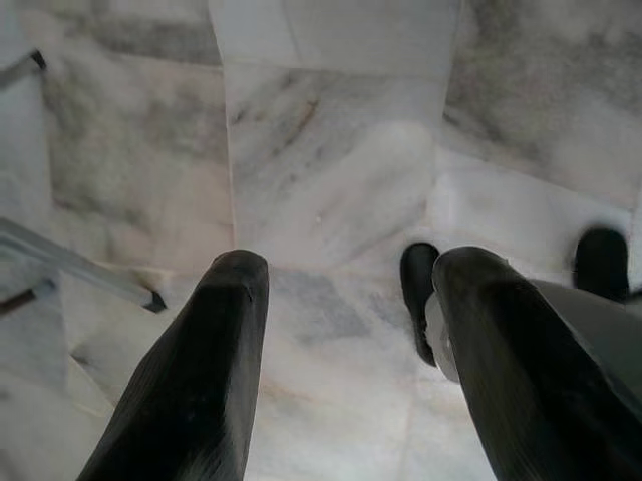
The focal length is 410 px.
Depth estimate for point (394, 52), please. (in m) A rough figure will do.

about 0.60 m

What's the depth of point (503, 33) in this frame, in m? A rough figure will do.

about 0.58 m

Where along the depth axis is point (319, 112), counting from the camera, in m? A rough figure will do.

about 0.62 m

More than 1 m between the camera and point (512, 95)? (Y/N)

N

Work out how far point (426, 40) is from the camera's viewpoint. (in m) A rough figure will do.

about 0.59 m

